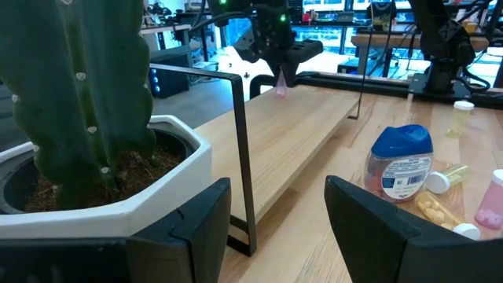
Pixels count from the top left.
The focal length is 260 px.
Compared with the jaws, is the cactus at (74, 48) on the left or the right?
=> Left
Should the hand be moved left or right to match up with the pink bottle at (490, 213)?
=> Right
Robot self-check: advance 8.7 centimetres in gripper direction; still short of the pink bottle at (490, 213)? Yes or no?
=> Yes
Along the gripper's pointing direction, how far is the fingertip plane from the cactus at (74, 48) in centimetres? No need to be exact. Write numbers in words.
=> Two centimetres
